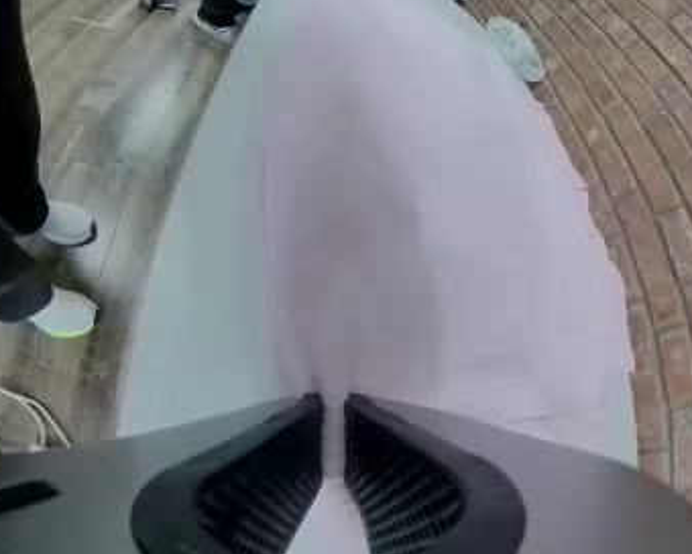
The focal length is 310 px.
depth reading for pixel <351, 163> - 145 millimeters.
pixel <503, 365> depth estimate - 159 millimeters.
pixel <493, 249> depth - 178 millimeters.
